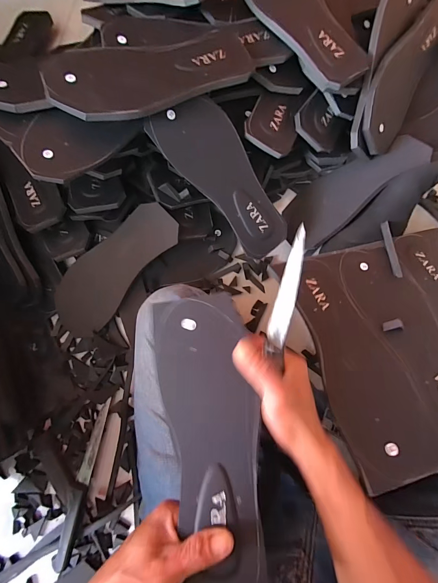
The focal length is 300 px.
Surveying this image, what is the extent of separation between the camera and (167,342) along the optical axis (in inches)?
12.01

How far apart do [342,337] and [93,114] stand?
0.38m

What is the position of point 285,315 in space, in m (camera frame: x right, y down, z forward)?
(0.062, 0.022, 0.275)

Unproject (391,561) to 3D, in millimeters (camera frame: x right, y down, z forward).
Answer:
(143, 224, 245)

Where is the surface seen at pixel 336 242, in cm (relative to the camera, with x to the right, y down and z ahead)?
(18.2, -7.5, 46.0)

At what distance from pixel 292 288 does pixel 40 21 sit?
699mm

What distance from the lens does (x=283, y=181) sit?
1.611 feet

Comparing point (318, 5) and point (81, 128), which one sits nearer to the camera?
point (81, 128)

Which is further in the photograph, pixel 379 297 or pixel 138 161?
pixel 138 161

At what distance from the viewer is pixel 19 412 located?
0.46 metres

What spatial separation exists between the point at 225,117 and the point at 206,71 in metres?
0.06

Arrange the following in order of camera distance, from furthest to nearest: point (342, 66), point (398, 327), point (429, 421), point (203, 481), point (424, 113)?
point (424, 113) → point (342, 66) → point (398, 327) → point (429, 421) → point (203, 481)

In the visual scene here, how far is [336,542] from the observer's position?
26.9 cm

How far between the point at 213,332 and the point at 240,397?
0.07 meters

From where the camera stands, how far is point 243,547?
248 mm

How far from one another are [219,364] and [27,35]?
2.272 feet

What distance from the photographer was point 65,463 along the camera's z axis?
1.612ft

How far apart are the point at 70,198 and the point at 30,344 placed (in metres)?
0.27

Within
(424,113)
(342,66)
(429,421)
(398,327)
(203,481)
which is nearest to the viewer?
(203,481)

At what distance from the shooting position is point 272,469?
364 mm

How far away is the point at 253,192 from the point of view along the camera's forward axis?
43.0 cm

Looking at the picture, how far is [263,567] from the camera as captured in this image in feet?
0.79

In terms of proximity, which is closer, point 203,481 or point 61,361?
point 203,481
